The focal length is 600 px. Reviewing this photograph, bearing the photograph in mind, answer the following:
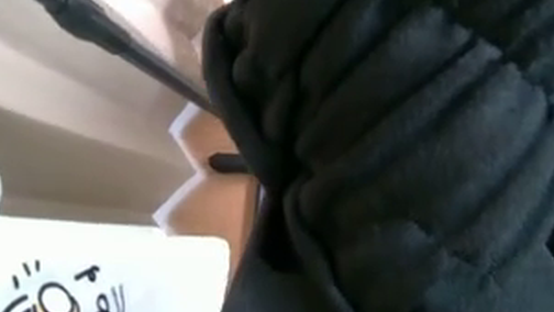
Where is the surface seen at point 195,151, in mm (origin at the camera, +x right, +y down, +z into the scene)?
(-177, -12, 1359)

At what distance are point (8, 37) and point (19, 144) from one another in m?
0.153

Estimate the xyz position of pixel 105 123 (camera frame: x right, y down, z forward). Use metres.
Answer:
(-0.283, -0.055, 1.030)

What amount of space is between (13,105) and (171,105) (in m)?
0.527

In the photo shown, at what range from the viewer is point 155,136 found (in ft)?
3.991

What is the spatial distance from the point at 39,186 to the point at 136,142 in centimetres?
21.3

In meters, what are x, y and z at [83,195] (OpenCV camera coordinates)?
(-0.325, 0.066, 1.056)

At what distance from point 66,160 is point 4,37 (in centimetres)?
20.4

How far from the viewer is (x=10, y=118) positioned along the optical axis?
0.788 meters

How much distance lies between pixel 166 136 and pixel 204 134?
0.361 ft

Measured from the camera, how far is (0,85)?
2.594 ft

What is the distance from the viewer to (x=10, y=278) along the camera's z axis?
52.7 centimetres

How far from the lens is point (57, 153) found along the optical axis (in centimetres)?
91.7

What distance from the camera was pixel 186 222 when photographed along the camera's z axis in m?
1.333

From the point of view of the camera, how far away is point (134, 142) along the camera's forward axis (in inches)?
43.48

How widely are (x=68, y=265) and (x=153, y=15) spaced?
0.709 m

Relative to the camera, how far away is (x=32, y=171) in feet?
2.953

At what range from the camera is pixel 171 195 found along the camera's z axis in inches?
50.95
